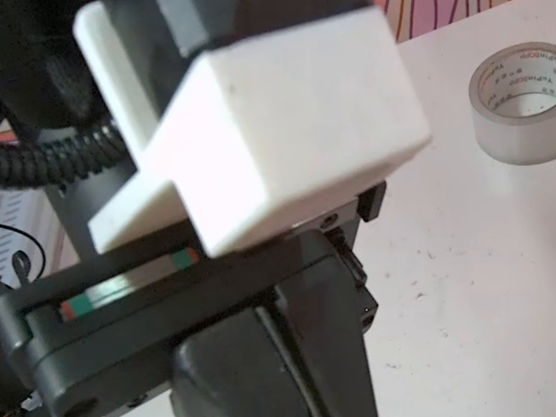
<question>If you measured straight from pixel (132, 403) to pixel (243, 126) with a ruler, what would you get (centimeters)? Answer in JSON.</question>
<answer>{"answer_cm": 9.9}</answer>
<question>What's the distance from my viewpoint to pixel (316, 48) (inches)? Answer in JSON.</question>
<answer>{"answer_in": 3.0}</answer>
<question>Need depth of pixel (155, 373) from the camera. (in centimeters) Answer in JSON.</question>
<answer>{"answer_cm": 14.5}</answer>
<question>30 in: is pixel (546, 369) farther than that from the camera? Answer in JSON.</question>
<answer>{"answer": false}</answer>
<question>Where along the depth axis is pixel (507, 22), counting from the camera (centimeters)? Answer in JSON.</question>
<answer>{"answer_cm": 57.9}</answer>
